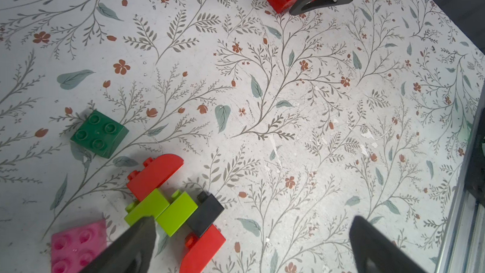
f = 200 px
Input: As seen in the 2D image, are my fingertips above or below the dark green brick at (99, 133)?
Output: Below.
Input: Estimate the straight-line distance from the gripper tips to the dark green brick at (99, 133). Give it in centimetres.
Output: Approximately 17.3 cm.
